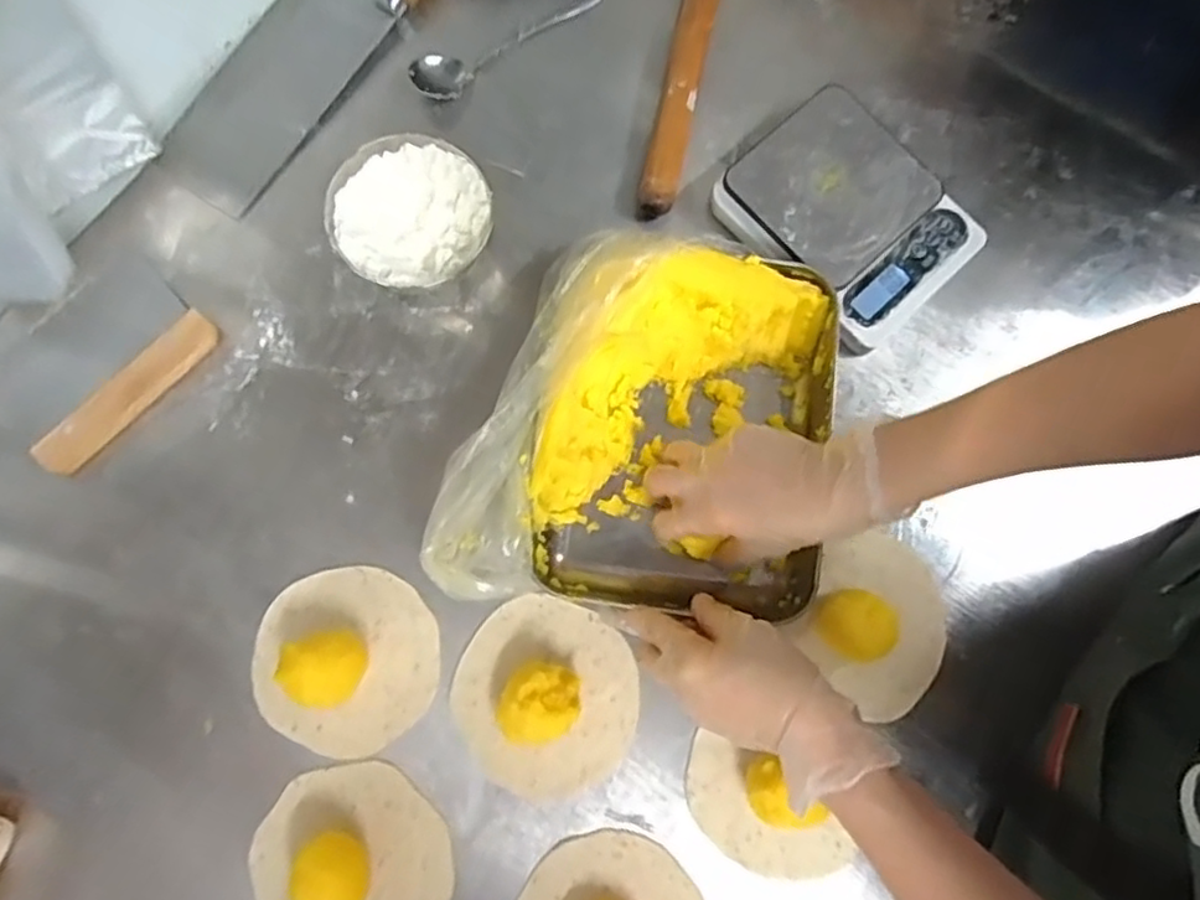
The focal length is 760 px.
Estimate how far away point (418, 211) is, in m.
0.546
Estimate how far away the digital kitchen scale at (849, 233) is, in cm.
58.4
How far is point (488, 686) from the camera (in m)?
0.482
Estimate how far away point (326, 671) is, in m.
0.483
